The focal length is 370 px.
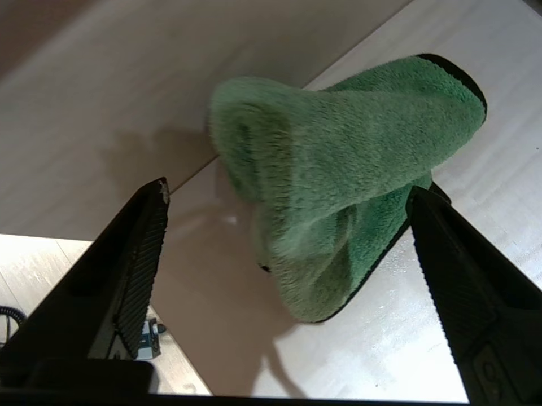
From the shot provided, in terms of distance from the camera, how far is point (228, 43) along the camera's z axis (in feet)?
0.523

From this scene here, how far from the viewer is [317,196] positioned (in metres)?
0.133

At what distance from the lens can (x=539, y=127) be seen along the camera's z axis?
0.236 metres

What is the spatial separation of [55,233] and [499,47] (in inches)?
11.57

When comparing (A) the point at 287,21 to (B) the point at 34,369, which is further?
(A) the point at 287,21

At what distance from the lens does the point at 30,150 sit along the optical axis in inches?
5.22

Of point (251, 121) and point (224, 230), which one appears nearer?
point (251, 121)

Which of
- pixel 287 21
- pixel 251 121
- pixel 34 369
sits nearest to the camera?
pixel 34 369

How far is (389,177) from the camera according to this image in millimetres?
157

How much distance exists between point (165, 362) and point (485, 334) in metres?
1.013

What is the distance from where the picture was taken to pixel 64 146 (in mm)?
143

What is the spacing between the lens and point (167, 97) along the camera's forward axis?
16.2cm

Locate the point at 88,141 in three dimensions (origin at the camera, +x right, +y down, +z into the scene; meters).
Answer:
(-0.077, -0.026, 0.150)

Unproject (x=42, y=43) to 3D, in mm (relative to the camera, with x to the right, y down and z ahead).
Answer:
(-68, -48, 106)

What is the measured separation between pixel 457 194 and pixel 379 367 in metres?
0.117

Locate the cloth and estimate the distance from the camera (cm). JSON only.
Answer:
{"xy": [344, 141], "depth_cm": 14.0}

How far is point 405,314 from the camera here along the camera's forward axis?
22.5 centimetres
